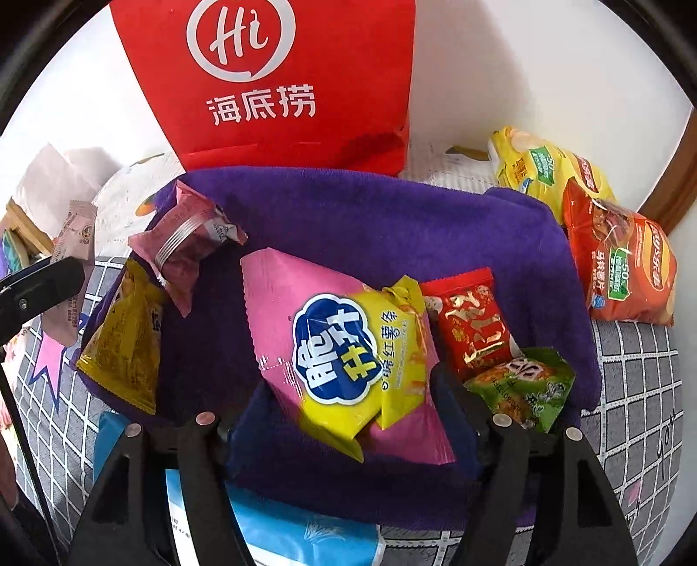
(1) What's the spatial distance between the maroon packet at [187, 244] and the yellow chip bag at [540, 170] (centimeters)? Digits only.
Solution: 28.5
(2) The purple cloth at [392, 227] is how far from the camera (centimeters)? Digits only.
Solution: 19.0
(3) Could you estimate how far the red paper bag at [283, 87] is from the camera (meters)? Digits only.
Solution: 0.139
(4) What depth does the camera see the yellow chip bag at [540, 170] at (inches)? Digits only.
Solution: 6.9
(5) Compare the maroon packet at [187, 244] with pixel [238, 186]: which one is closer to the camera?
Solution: maroon packet at [187, 244]
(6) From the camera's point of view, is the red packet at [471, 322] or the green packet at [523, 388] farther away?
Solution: red packet
